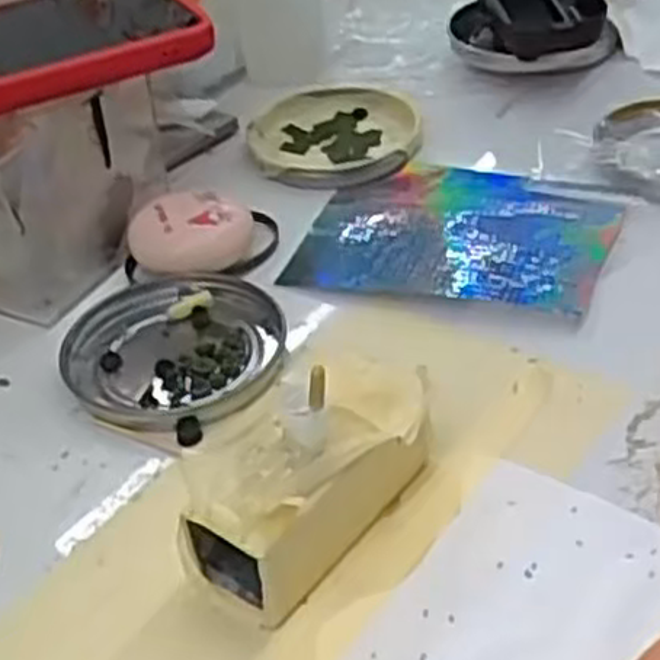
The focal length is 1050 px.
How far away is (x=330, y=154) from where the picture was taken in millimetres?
502

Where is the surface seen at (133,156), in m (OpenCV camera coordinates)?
(-0.084, -0.074, 0.461)

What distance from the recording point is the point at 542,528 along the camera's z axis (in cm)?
30.8

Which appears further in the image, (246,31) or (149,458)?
(246,31)

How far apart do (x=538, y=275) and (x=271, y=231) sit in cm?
11.6

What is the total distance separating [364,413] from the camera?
0.307 m

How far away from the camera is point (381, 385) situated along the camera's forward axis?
31.5 cm

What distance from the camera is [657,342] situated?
368mm

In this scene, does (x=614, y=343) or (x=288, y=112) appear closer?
(x=614, y=343)

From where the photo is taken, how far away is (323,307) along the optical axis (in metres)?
0.402

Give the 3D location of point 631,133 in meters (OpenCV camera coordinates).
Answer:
(0.138, -0.090, 0.477)

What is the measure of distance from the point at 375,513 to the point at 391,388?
0.132ft

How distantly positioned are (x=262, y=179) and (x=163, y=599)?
0.775 feet

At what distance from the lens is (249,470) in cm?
29.2

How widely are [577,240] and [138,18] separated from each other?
0.259 m

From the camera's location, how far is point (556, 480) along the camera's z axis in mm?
321

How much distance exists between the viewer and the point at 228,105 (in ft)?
1.753

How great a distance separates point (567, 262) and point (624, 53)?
0.200 meters

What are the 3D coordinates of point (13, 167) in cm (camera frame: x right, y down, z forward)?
(-11.1, -5.7, 38.0)

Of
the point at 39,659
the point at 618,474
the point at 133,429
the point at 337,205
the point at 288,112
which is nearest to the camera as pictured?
the point at 39,659

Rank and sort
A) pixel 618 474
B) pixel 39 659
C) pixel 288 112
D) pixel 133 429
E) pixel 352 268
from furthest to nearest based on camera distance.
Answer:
pixel 288 112 → pixel 352 268 → pixel 133 429 → pixel 618 474 → pixel 39 659

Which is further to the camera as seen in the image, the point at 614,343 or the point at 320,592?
the point at 614,343

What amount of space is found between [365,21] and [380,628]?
425 millimetres
